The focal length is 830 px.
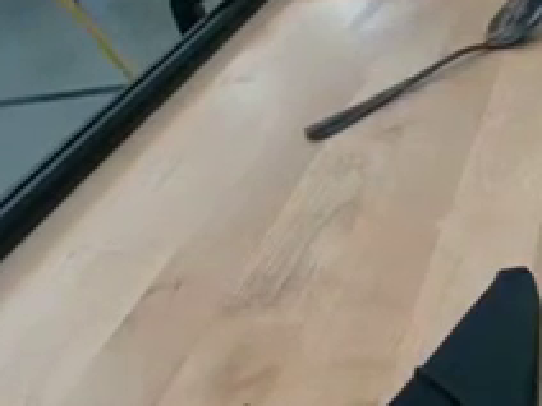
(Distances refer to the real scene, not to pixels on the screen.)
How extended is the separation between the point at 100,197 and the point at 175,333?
17.1 cm

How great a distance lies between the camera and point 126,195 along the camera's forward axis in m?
0.530

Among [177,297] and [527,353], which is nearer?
[527,353]

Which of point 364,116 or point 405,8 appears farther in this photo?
point 405,8

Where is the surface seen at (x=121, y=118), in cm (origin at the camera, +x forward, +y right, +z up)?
(60.9, -9.8, 5.9)

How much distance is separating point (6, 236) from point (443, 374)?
1.558 ft

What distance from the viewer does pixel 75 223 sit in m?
0.519

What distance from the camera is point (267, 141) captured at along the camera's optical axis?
20.77 inches

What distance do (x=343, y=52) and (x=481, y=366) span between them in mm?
554

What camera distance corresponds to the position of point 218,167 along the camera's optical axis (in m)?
0.519

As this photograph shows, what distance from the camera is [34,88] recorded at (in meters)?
3.587

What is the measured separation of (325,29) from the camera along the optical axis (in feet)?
2.192

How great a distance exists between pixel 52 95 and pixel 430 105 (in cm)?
310.8

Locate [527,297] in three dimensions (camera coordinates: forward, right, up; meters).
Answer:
(0.092, 0.029, -0.011)

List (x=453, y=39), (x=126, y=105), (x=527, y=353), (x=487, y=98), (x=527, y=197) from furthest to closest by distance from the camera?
(x=126, y=105) → (x=453, y=39) → (x=487, y=98) → (x=527, y=197) → (x=527, y=353)

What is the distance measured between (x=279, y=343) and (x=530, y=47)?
0.276 meters

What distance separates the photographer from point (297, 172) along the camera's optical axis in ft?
1.569

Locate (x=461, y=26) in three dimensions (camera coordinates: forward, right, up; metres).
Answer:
(0.580, 0.136, 0.127)

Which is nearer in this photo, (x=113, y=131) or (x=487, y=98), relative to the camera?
(x=487, y=98)

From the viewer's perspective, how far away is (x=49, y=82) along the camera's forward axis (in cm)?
358.7

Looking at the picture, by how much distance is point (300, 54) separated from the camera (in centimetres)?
63.6

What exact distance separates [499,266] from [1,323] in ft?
0.823

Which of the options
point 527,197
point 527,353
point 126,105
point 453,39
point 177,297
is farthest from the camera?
point 126,105
